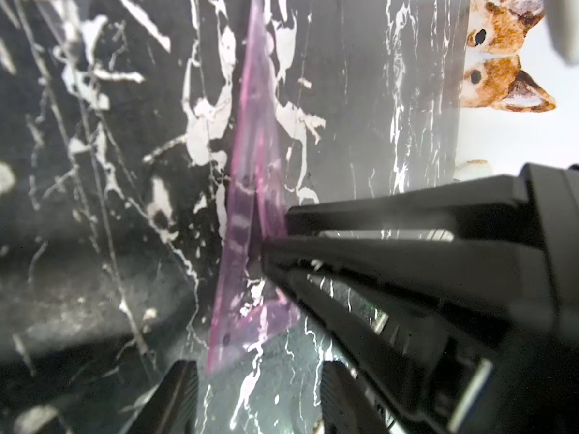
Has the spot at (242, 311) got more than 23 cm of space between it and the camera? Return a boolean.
false

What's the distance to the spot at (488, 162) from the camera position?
roughly 50.8 cm

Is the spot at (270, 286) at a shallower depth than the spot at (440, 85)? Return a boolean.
true

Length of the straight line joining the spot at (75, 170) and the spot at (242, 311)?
roughly 7.9 cm

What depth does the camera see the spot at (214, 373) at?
roughly 11.9 cm

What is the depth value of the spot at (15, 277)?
roughly 6.2 cm

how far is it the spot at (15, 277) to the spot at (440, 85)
roughly 36.9 cm

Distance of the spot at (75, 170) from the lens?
roughly 6.7 cm

